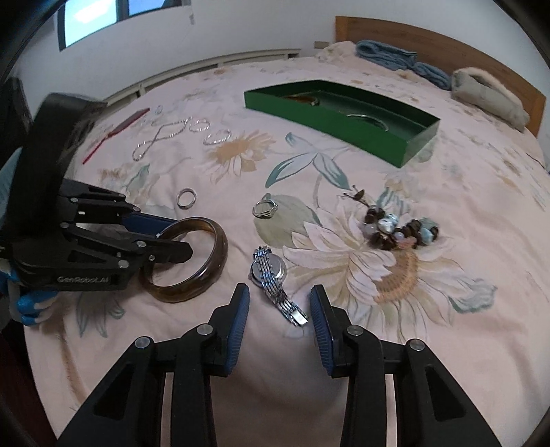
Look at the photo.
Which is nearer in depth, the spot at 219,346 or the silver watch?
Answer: The spot at 219,346
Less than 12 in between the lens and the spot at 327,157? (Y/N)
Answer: Y
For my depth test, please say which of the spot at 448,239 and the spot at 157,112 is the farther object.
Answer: The spot at 157,112
